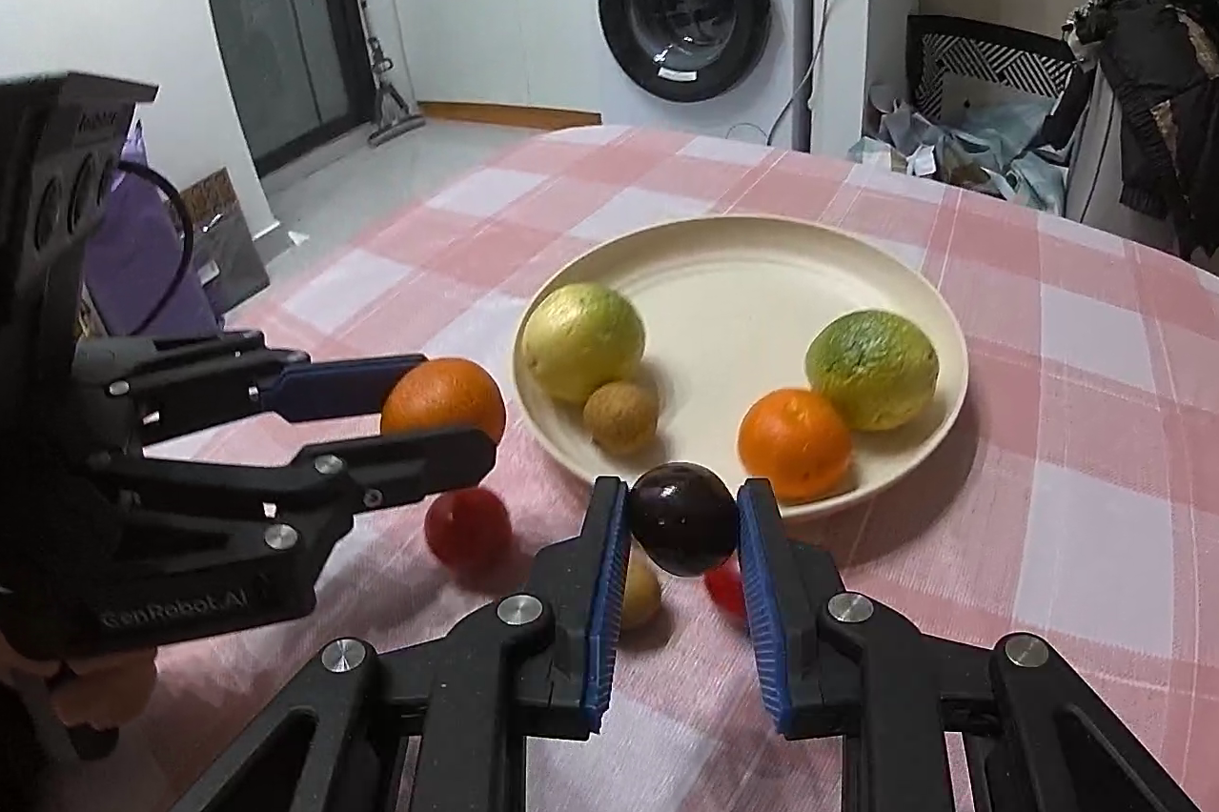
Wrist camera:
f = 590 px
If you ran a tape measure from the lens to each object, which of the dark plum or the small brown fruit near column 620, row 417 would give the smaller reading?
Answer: the dark plum
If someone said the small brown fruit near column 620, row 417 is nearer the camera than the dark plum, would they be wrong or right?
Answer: wrong
